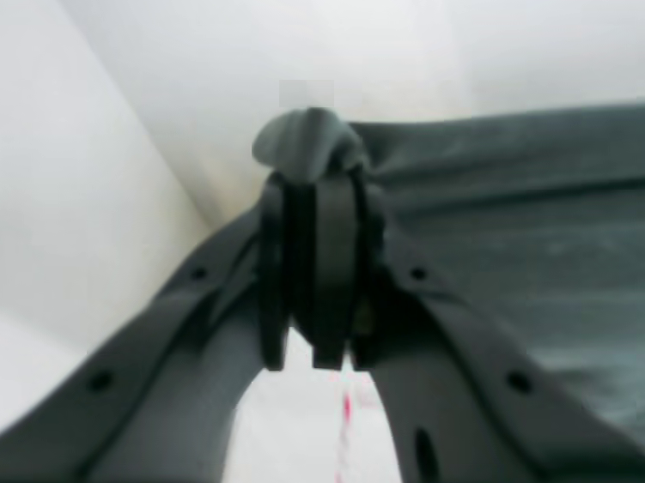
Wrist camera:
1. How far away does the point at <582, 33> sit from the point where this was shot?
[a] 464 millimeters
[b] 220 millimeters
a
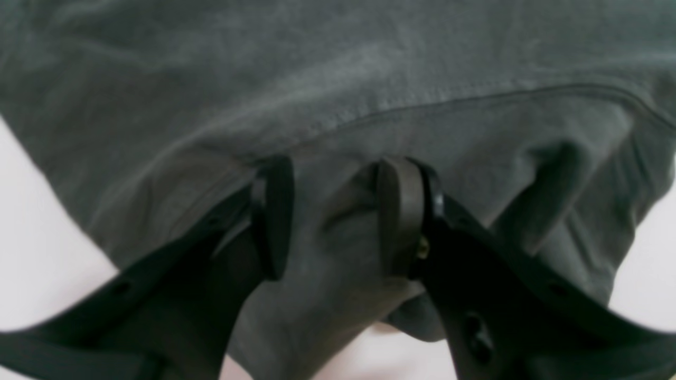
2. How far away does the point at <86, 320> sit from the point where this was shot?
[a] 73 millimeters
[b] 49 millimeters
b
